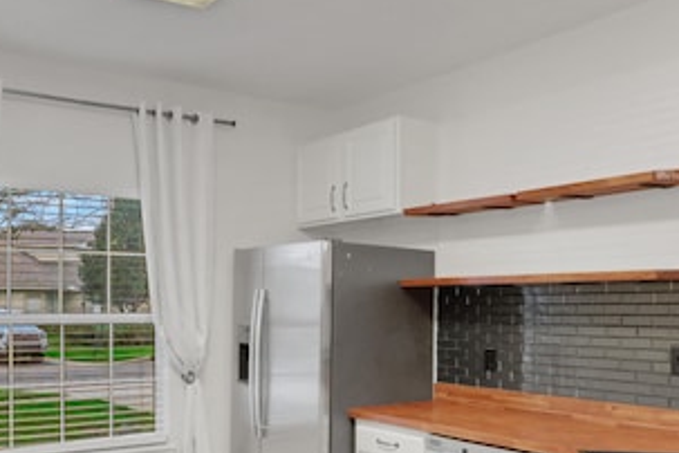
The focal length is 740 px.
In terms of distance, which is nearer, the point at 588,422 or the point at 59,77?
the point at 588,422

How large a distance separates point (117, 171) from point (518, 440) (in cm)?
256

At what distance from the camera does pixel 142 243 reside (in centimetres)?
419

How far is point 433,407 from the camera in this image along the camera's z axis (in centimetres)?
385

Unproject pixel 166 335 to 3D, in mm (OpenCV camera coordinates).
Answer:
(-979, 617, 4096)

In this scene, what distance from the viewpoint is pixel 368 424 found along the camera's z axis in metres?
3.63

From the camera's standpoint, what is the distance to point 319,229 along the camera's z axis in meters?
4.88

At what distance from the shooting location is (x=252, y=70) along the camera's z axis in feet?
13.7

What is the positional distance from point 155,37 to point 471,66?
166 centimetres

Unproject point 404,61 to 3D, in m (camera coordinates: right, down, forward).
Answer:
(0.33, -0.86, 4.08)

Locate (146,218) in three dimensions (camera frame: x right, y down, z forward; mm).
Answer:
(-1076, -38, 4082)

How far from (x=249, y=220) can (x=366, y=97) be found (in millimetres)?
1065

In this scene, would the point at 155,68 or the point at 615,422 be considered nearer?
the point at 615,422

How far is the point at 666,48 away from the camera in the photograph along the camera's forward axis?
3.23 metres

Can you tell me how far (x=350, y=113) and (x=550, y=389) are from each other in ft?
7.34

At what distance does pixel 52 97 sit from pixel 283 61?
1232 mm

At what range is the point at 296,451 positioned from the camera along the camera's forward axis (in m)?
3.77

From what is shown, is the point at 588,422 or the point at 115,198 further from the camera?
the point at 115,198

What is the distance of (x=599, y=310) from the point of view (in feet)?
11.3

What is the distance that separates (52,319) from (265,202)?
1.49 metres

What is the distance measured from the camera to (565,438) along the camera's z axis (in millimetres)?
2885
